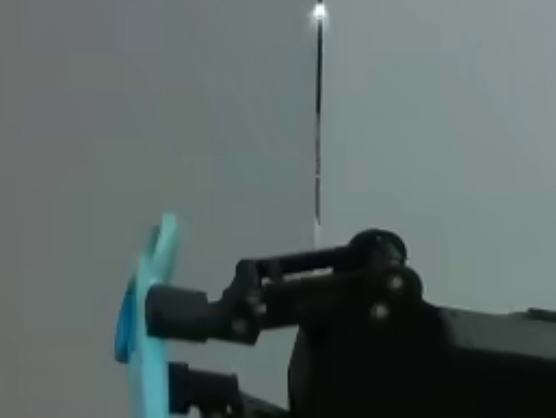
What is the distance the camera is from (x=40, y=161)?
64.3 centimetres

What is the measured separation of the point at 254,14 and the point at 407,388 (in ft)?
1.723

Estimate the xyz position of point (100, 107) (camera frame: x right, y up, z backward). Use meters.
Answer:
(-0.092, 0.053, -0.691)

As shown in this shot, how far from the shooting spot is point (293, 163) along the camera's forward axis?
90.1 centimetres

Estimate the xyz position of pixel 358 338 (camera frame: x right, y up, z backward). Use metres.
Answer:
(0.022, -0.036, -0.359)

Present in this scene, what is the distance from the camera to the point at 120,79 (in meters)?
0.709

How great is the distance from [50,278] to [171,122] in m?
0.148

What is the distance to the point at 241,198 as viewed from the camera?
0.833m

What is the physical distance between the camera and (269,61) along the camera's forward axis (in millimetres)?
873

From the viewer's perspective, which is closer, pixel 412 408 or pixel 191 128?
pixel 412 408

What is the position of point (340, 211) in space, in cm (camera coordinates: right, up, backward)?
(4.4, -0.2, -92.6)

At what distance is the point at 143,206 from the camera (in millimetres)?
725

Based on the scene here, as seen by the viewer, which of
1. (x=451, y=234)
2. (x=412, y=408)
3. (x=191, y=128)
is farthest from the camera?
(x=451, y=234)

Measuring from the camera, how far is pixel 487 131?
2.916 feet

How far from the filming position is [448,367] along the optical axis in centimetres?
36.0

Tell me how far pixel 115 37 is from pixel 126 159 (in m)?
0.064

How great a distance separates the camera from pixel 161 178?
0.743 m

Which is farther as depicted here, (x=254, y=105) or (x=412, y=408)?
(x=254, y=105)

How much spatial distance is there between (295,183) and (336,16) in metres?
0.127

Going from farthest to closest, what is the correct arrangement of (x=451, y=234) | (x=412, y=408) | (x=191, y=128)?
(x=451, y=234)
(x=191, y=128)
(x=412, y=408)

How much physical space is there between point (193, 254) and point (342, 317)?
42.0cm

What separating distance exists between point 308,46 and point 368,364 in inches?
23.13
